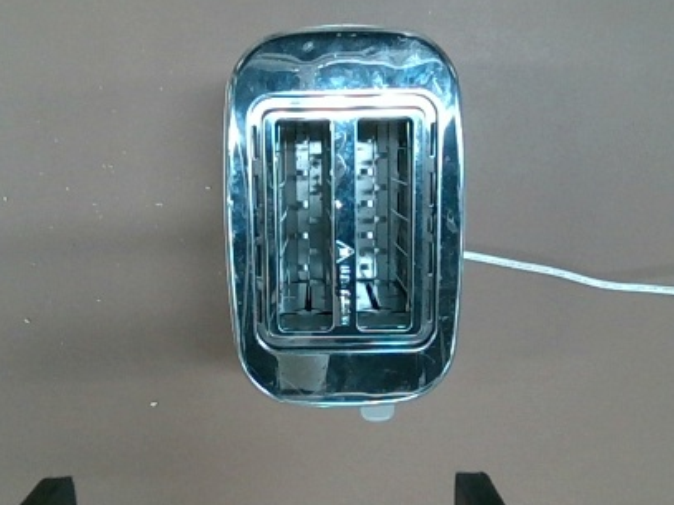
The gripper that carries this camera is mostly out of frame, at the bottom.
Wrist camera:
From the tips of the fingers, how far is it to the toaster located at (x=341, y=239)? I need it in mm. Tell me briefly. Distance is 261 mm.
